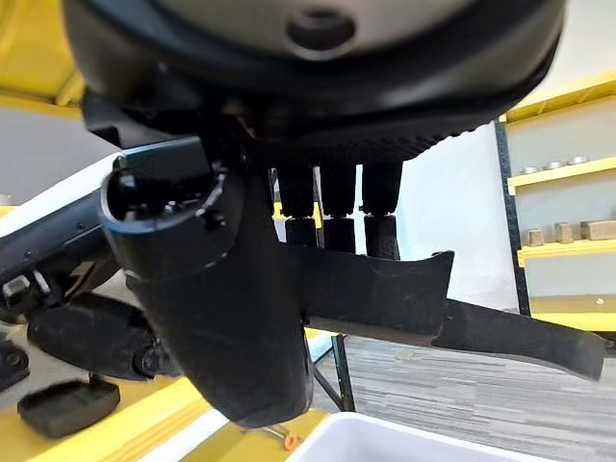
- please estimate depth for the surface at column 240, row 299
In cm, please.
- That's 6.0 cm.
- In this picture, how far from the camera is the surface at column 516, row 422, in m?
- It's roughly 1.097 m from the lens.
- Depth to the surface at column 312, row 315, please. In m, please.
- I'd estimate 0.076 m.
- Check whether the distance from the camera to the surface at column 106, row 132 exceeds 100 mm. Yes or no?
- no
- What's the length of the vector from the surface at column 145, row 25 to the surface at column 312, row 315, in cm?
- About 6.6 cm apart.
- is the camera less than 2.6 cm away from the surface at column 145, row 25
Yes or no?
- no
